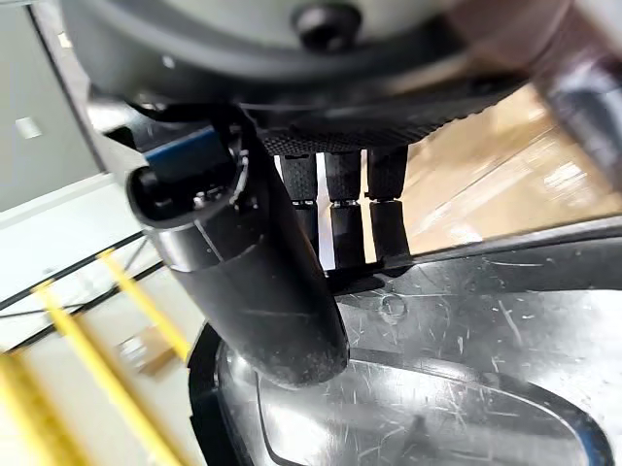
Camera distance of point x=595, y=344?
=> about 3.2 inches
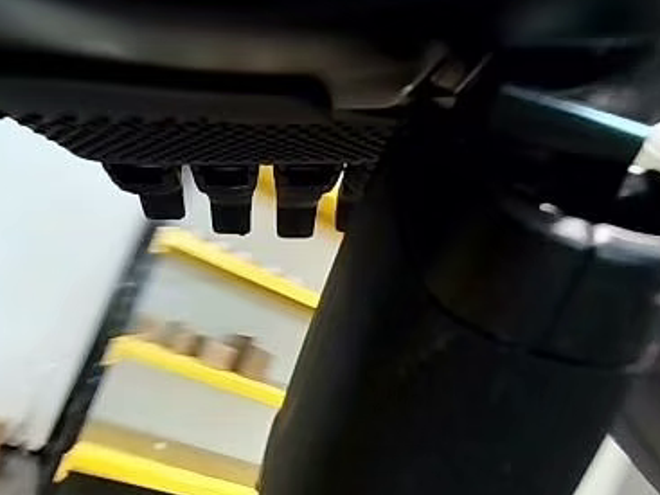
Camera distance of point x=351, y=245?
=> about 2.7 inches
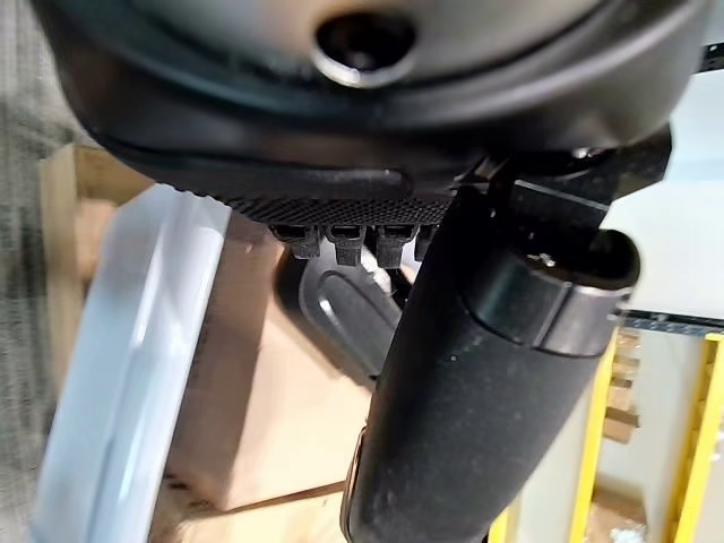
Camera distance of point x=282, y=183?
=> about 2.4 inches
